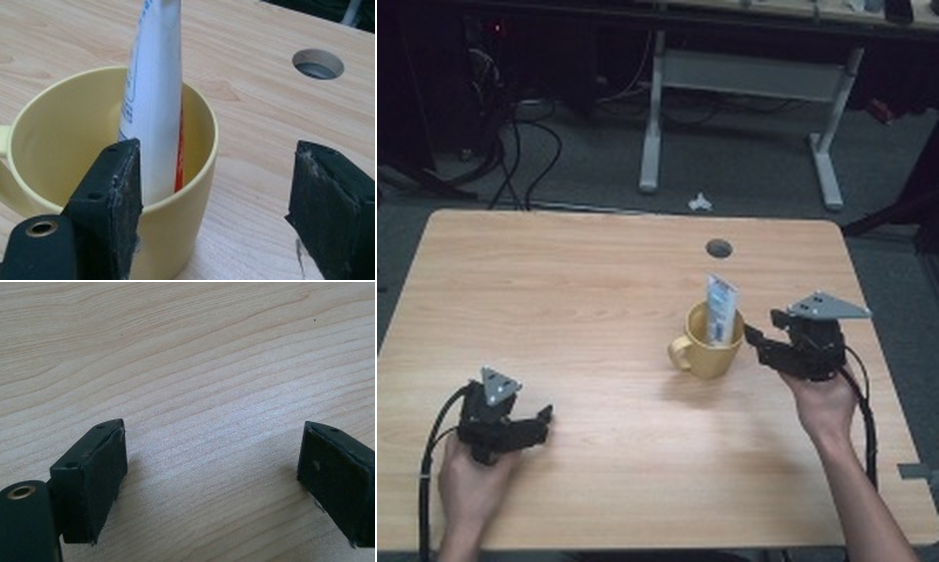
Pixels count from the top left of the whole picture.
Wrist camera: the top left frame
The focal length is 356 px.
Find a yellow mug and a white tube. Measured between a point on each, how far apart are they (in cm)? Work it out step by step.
Yellow mug: pixel (65, 139), depth ≈ 18.1 cm
White tube: pixel (159, 84), depth ≈ 12.8 cm
Offset in the image plane ≈ 5.5 cm
Depth offset = 18.1 − 12.8 = 5.3 cm
Total distance = √(offset in the image plane² + depth offset²) = √(5.5² + 5.3²) = 7.6 cm
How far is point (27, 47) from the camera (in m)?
0.35
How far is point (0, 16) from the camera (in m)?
0.39
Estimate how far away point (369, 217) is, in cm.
7.2
